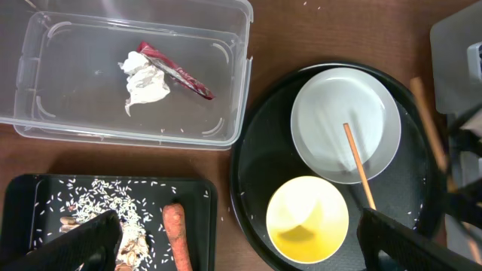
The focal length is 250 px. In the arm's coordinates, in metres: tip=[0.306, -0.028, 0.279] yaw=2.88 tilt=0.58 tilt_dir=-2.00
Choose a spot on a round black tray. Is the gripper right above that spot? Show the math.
Round black tray: pixel (266, 162)
Where the gripper would land: (219, 178)
Offset right in the image ≈ 0.073 m
Offset up in the image ≈ 0.025 m
Image right, in the arm's axes = (cos(yaw), sin(yaw)) = (cos(2.88), sin(2.88)) = (-0.966, 0.259)
Image up, in the arm's axes = (-sin(yaw), cos(yaw)) = (-0.259, -0.966)
Move = offset right × image right + offset up × image up = 0.073 × (-0.966, 0.259) + 0.025 × (-0.259, -0.966) = (-0.077, -0.005) m
Target = tip + move = (0.306, -0.028) + (-0.077, -0.005) = (0.229, -0.033) m
Length of the move = √((-0.077)² + (-0.005)²) = 0.077 m
Lined up (within 0.02 m)? 0.077 ≥ 0.02, so no
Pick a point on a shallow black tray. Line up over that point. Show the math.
Shallow black tray: pixel (32, 188)
Where the gripper would land: (219, 178)
Offset right in the image ≈ -0.262 m
Offset up in the image ≈ -0.015 m
Image right, in the arm's axes = (cos(yaw), sin(yaw)) = (cos(2.88), sin(2.88)) = (-0.966, 0.259)
Image up, in the arm's axes = (-sin(yaw), cos(yaw)) = (-0.259, -0.966)
Move = offset right × image right + offset up × image up = -0.262 × (-0.966, 0.259) + (-0.015) × (-0.259, -0.966) = (0.257, -0.053) m
Target = tip + move = (0.306, -0.028) + (0.257, -0.053) = (0.563, -0.081) m
Length of the move = √(0.257² + (-0.053)²) = 0.262 m
Lined up before moving (within 0.02 m)? 0.262 ≥ 0.02, so no
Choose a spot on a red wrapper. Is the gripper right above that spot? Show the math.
Red wrapper: pixel (156, 57)
Where the gripper would land: (219, 178)
Offset right in the image ≈ -0.098 m
Offset up in the image ≈ 0.175 m
Image right, in the arm's axes = (cos(yaw), sin(yaw)) = (cos(2.88), sin(2.88)) = (-0.966, 0.259)
Image up, in the arm's axes = (-sin(yaw), cos(yaw)) = (-0.259, -0.966)
Move = offset right × image right + offset up × image up = -0.098 × (-0.966, 0.259) + 0.175 × (-0.259, -0.966) = (0.049, -0.194) m
Target = tip + move = (0.306, -0.028) + (0.049, -0.194) = (0.355, -0.222) m
Length of the move = √(0.049² + (-0.194)²) = 0.200 m
Lined up (within 0.02 m)? 0.200 ≥ 0.02, so no
